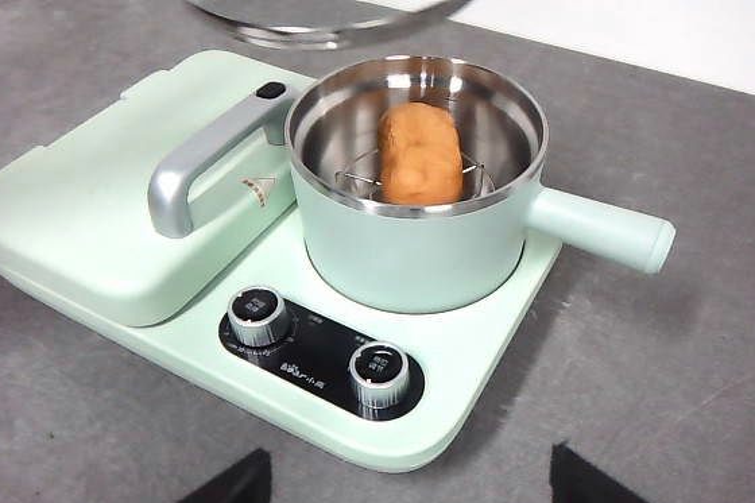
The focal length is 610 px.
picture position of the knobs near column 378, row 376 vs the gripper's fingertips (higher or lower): higher
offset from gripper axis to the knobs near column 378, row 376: 0.7 inches to the left, then 3.0 inches down
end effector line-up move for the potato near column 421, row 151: 0.2 inches to the right, then 1.4 inches up
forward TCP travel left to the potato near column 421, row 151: 10.4 inches
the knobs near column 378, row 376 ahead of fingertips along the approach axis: 7.7 inches
